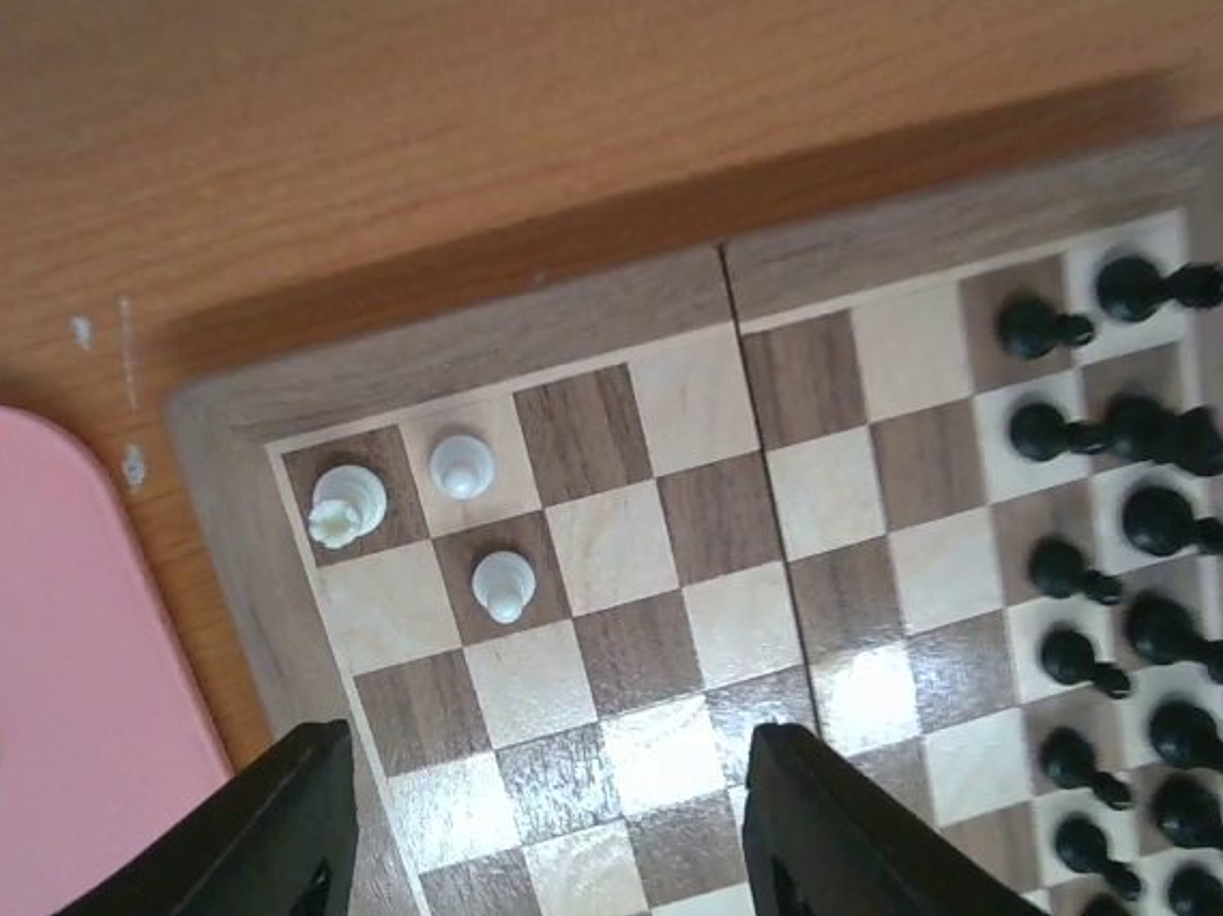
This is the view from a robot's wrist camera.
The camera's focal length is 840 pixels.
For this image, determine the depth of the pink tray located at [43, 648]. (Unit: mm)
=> About 234 millimetres.
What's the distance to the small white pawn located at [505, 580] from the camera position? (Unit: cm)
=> The camera is 20.9 centimetres from the small white pawn located at [505, 580].
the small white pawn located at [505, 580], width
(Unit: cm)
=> Somewhere near 1.7 centimetres.
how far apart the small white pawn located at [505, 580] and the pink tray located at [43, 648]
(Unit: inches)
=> Looks like 5.3 inches.
